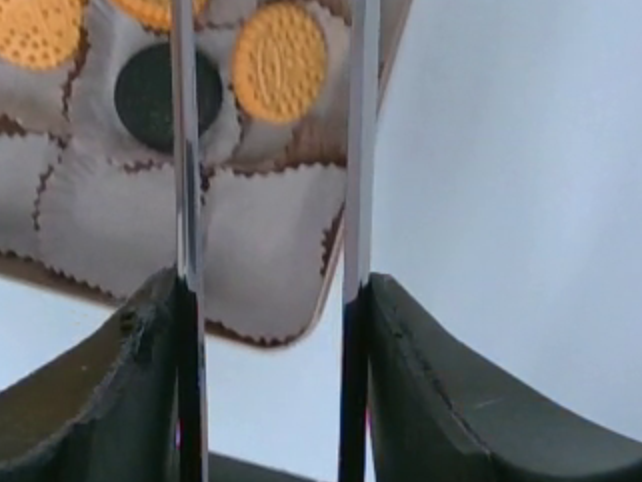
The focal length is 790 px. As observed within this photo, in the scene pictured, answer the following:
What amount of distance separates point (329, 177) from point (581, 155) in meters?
0.11

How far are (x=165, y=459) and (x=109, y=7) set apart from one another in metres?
0.25

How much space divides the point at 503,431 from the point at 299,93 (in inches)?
10.15

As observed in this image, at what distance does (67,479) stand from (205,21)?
11.14 inches

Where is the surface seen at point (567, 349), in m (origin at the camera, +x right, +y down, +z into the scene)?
(0.112, 0.049, 0.367)

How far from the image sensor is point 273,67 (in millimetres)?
311

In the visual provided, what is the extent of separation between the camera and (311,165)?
0.33 m

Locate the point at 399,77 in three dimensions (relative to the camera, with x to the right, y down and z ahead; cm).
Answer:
(3.4, -7.2, 34.2)

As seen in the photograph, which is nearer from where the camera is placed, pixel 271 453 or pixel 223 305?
pixel 223 305

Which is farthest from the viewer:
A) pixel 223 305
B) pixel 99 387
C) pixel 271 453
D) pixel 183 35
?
pixel 271 453

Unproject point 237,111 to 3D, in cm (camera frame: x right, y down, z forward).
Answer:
(-3.5, -5.4, 32.3)

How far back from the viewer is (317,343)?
0.37 metres

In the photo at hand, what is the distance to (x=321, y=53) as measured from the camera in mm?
323

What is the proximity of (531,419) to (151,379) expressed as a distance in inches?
1.90

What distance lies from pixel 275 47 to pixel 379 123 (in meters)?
0.06

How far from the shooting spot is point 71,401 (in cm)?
8.6

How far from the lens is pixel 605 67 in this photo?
338 mm

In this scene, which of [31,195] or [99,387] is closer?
[99,387]

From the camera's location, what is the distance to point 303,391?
0.38 metres

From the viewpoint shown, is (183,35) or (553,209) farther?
(553,209)

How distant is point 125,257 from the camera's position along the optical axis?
13.59 inches

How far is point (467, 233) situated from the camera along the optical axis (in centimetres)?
35.6

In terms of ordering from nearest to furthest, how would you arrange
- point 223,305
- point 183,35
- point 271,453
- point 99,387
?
point 99,387, point 183,35, point 223,305, point 271,453
